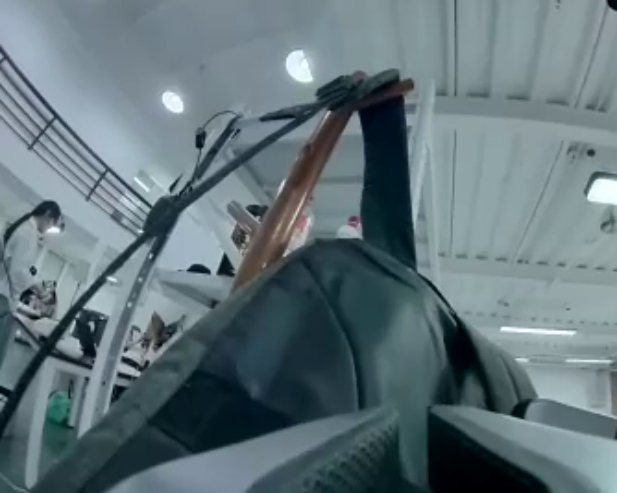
Given point (608, 47) and point (604, 383), the farther one from the lens is point (604, 383).
Given point (555, 135) and point (453, 224), the farther one from the lens is point (453, 224).
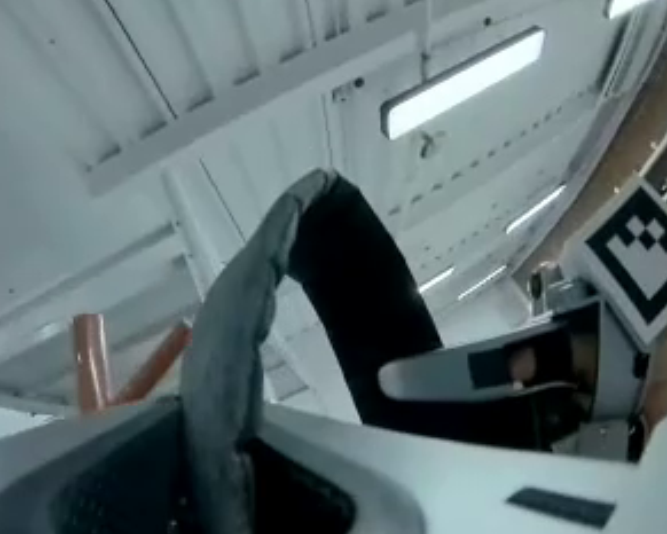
Given point (461, 257) and point (184, 267), the farther one from the lens is point (461, 257).
Given point (443, 95) and point (83, 19), the farther one from the lens is point (443, 95).
